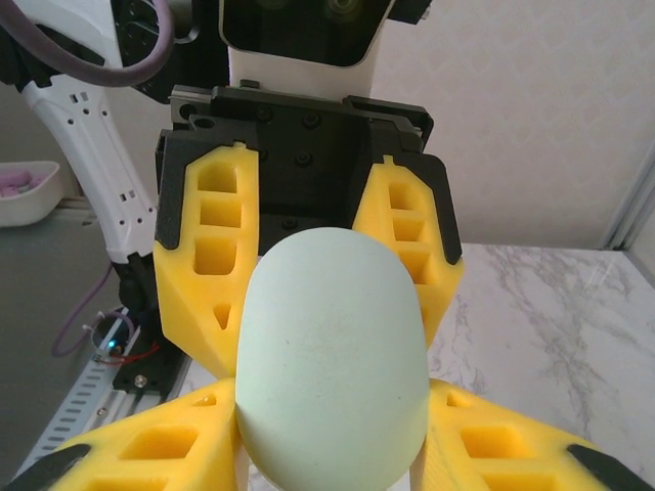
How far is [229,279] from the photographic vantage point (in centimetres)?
9.8

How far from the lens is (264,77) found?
0.137 meters

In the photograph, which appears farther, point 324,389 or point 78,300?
point 78,300

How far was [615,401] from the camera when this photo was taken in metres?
0.489

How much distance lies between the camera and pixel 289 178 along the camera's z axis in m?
0.149

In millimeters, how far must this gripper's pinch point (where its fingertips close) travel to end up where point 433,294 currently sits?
40

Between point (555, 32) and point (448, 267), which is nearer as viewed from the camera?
point (448, 267)

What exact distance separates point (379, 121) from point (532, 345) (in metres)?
0.526

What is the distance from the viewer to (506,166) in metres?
0.718

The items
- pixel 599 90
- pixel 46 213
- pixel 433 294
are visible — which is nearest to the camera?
pixel 433 294

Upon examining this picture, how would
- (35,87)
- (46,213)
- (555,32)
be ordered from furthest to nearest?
(46,213), (555,32), (35,87)

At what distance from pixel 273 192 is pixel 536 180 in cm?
71.4

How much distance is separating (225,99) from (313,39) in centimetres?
3.4

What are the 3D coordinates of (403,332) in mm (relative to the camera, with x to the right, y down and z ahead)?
(16, 18, 84)

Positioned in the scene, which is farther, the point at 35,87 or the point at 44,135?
the point at 44,135

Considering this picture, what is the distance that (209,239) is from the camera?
0.101m

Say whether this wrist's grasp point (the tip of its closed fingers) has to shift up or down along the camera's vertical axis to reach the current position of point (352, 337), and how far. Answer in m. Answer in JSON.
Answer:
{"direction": "up", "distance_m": 0.018}

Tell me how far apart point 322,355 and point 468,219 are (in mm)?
769

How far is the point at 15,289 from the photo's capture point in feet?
2.024

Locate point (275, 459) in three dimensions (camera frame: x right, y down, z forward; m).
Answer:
(-0.010, 0.039, 0.074)

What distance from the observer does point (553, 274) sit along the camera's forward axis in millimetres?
680

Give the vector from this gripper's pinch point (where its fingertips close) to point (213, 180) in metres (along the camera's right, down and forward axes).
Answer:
(-0.033, -0.055, 0.021)

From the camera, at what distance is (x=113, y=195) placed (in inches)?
16.59

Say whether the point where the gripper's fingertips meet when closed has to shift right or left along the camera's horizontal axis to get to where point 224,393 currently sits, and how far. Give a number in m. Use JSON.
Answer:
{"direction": "left", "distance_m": 0.022}

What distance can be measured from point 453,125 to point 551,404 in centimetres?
44.3

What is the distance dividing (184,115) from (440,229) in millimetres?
92

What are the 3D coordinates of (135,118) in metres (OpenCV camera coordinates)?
(-0.323, -0.220, 0.676)
